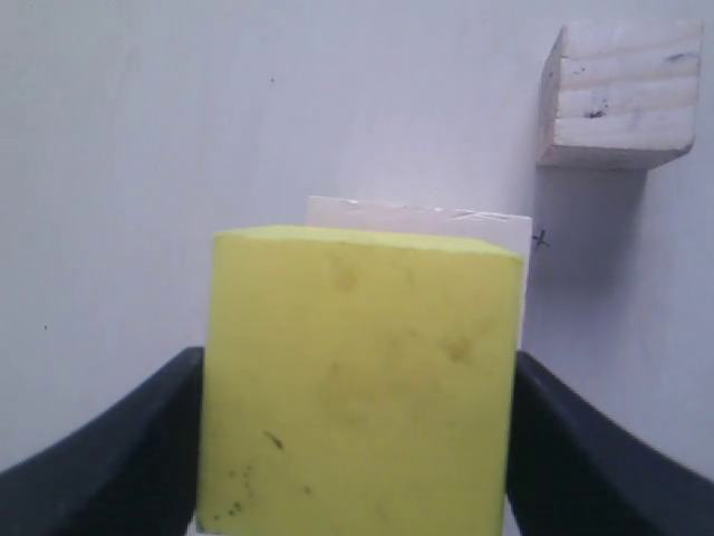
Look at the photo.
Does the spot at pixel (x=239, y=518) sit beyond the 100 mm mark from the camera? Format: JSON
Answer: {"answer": false}
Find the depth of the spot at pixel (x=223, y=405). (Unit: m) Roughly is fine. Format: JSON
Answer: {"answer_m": 0.09}
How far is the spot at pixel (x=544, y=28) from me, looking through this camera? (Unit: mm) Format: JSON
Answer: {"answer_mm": 266}
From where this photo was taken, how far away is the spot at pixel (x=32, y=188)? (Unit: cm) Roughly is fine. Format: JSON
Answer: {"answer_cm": 31}
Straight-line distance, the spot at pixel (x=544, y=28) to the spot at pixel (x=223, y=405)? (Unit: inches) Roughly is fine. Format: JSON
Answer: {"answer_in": 10}
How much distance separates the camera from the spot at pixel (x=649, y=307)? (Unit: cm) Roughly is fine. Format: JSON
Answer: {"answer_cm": 25}
